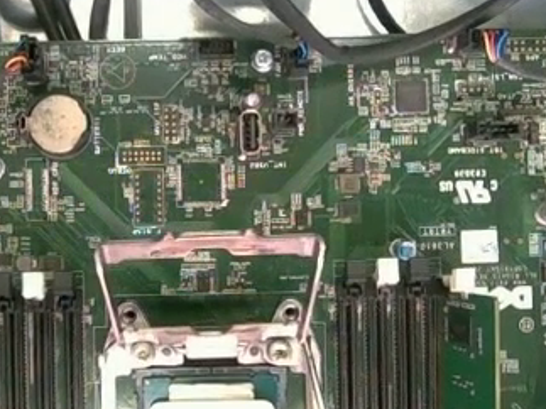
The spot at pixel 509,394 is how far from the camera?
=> around 242mm
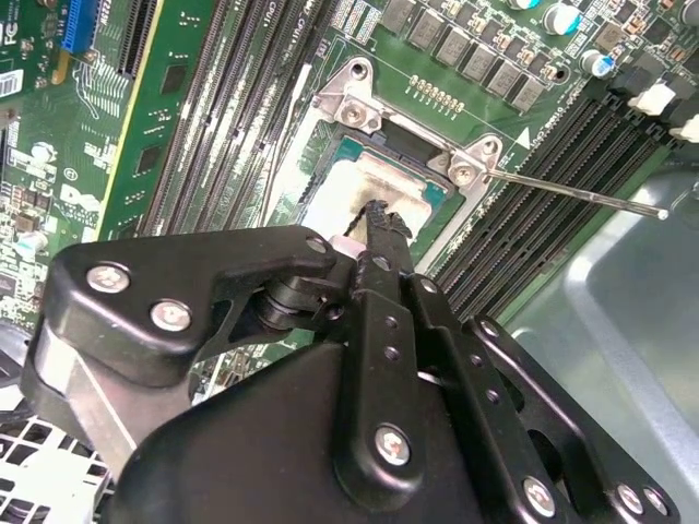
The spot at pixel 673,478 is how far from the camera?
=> around 122mm
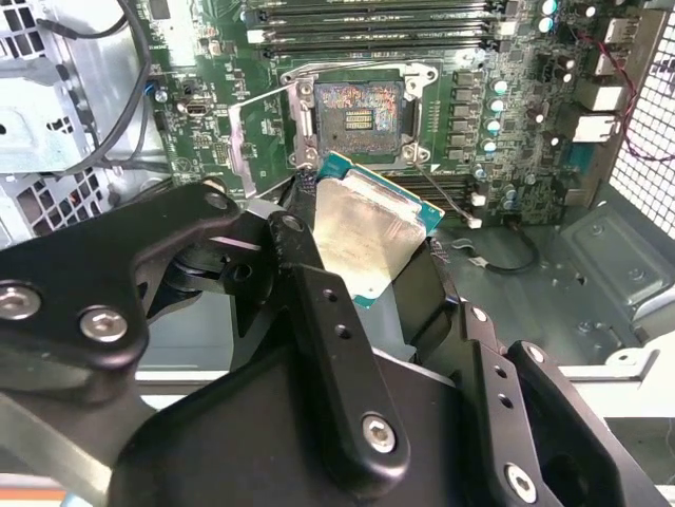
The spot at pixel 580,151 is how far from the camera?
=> around 291mm
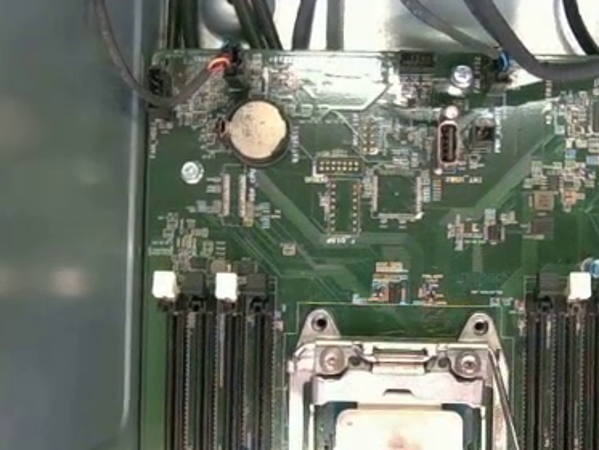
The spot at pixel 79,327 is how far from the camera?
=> around 190mm
